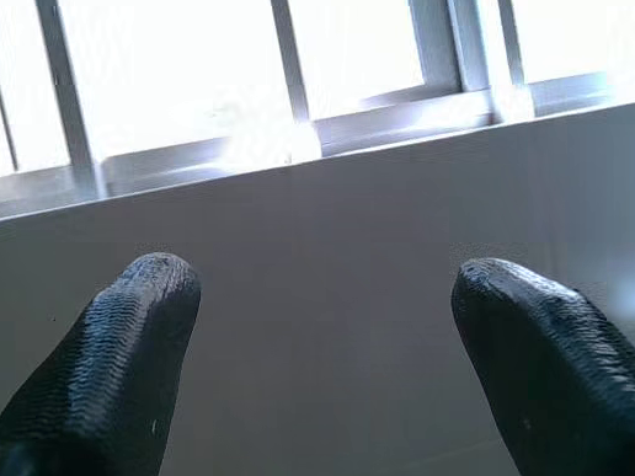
Depth of point (304,150) from the viewer, in cm? Roughly is fine. Answer in JSON. -> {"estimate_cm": 39}
Depth of point (604,383) from the viewer, in cm? Roughly is fine. Answer in JSON. -> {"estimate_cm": 6}
Depth of point (556,372) from the viewer, in cm? Roughly is fine. Answer in JSON. -> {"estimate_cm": 7}
